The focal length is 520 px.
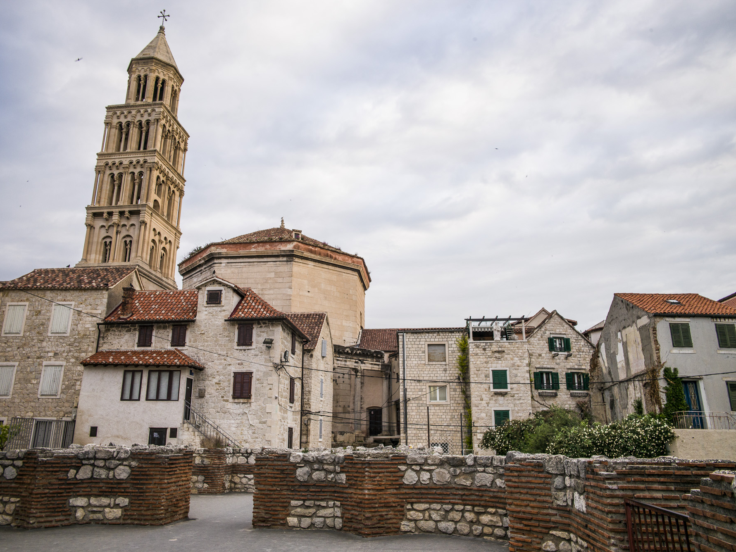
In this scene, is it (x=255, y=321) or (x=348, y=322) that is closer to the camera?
(x=255, y=321)

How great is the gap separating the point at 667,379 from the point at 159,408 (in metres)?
24.7

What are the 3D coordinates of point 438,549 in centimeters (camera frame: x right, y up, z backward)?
(112, -436, -828)

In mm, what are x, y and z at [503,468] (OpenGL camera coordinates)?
(2344, -3333, -9004)

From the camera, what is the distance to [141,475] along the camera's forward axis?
10.0 metres

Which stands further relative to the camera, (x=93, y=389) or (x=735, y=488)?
(x=93, y=389)

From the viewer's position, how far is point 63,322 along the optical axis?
27786 millimetres

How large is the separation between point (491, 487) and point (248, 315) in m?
19.8

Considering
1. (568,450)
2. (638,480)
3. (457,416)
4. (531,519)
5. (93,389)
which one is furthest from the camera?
(457,416)

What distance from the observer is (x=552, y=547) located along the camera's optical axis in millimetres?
7453

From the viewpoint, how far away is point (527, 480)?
7.88 m

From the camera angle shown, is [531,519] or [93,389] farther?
[93,389]

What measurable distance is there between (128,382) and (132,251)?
30.3 metres

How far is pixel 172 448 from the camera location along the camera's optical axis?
10.8 m

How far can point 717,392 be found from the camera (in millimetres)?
25922

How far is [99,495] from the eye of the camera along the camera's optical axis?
10007 millimetres

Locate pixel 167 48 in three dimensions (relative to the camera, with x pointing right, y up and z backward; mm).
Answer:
(-24067, 27286, -61461)

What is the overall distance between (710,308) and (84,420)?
106 feet

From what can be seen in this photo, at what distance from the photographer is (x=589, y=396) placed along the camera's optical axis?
107 feet

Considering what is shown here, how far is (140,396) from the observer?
2469 cm

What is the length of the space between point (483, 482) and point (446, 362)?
81.3ft

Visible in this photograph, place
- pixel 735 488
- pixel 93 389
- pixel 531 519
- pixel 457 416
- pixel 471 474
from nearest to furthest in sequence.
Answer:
pixel 735 488 < pixel 531 519 < pixel 471 474 < pixel 93 389 < pixel 457 416

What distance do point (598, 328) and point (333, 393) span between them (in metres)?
20.6
